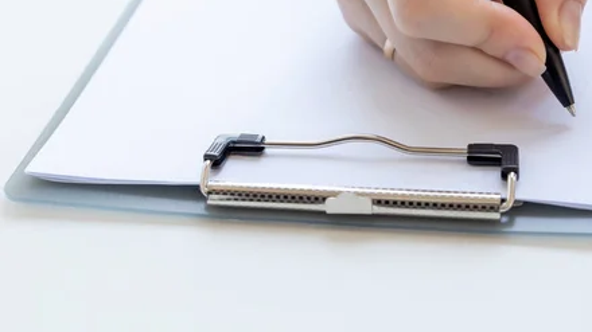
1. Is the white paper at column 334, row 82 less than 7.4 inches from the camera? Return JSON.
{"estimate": false}
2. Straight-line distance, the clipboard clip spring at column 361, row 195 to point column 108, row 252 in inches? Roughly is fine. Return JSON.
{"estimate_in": 3}
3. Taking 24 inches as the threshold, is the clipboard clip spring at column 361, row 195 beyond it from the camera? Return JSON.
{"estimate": false}
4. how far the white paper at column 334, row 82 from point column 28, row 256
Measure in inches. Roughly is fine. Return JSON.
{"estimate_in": 5}
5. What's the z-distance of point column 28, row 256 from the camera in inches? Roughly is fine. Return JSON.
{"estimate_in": 17}
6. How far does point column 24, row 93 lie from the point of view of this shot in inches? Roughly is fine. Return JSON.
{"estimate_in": 19}
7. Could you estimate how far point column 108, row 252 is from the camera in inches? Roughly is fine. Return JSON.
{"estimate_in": 17}
